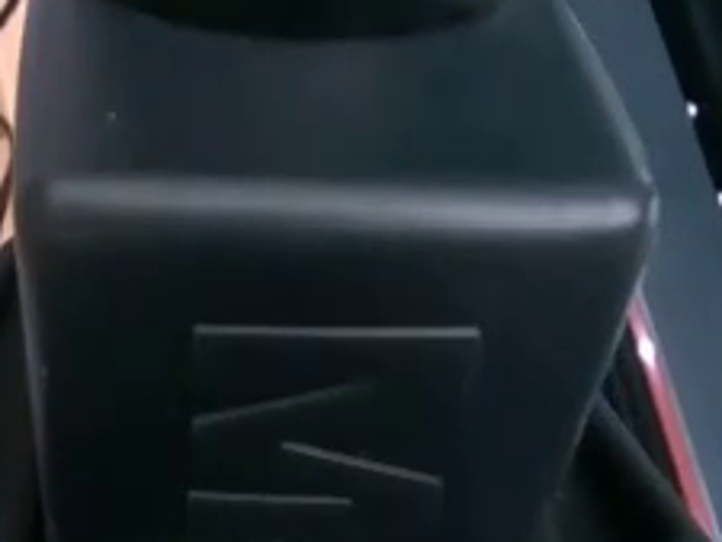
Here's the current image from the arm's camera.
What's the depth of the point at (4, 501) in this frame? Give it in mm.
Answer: Looks like 80 mm.
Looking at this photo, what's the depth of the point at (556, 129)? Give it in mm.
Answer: 59 mm or so.
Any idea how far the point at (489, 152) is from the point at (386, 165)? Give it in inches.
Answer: 0.2 in
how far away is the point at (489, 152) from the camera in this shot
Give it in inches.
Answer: The camera is 2.2 in from the point at (489, 152).
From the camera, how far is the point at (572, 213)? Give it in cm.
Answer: The camera is 5.6 cm from the point at (572, 213).
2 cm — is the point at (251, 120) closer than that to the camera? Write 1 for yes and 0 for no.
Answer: 0
